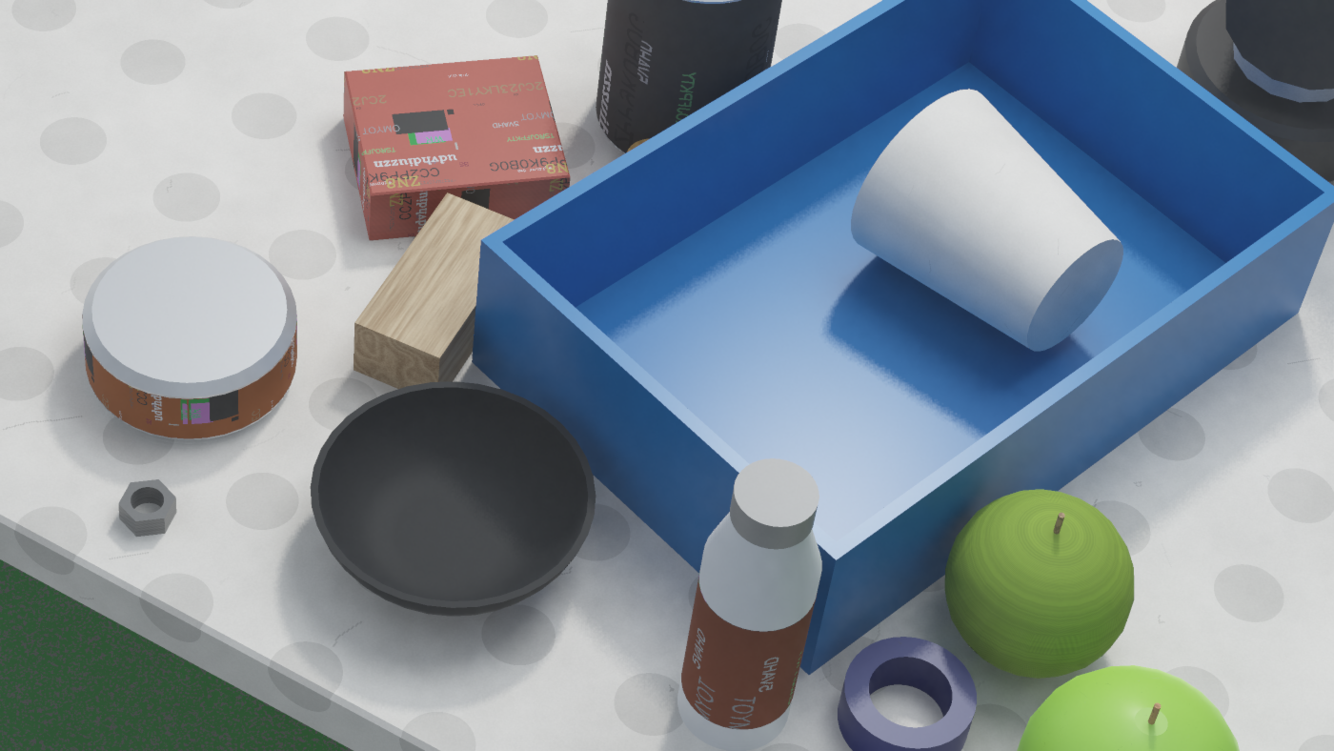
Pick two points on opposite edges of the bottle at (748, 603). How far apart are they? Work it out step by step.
Real size ~ 4.2 cm
Opposite edges: (696, 593), (811, 616)
Size in pixels = sqrt((811 - 696)**2 + (616 - 593)**2) = 117 px
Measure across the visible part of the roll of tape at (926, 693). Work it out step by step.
Real size ~ 5.2 cm
Opposite edges: (840, 693), (976, 693)
Size in pixels = 976 - 840 = 136 px
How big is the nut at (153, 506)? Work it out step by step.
Real size ~ 2.1 cm
Opposite edges: (119, 511), (175, 504)
Size in pixels = sqrt((175 - 119)**2 + (511 - 504)**2) = 56 px
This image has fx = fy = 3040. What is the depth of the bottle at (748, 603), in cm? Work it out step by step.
Distance from the camera = focal length * real size / size in pixels = 3040 * 4.2 / 117 = 109.1 cm
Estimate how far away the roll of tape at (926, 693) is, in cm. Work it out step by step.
Distance from the camera = focal length * real size / size in pixels = 3040 * 5.2 / 136 = 116.2 cm
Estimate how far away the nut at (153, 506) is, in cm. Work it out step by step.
Distance from the camera = focal length * real size / size in pixels = 3040 * 2.1 / 56 = 114.0 cm
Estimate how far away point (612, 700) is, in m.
1.155
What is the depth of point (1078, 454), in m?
1.230
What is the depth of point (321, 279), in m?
1.276
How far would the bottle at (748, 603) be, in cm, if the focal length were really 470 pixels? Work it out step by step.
Distance from the camera = focal length * real size / size in pixels = 470 * 4.2 / 117 = 16.9 cm
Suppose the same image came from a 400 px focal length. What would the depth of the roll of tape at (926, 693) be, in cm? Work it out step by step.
Distance from the camera = focal length * real size / size in pixels = 400 * 5.2 / 136 = 15.3 cm
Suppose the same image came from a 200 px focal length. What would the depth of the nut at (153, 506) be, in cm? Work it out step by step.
Distance from the camera = focal length * real size / size in pixels = 200 * 2.1 / 56 = 7.5 cm
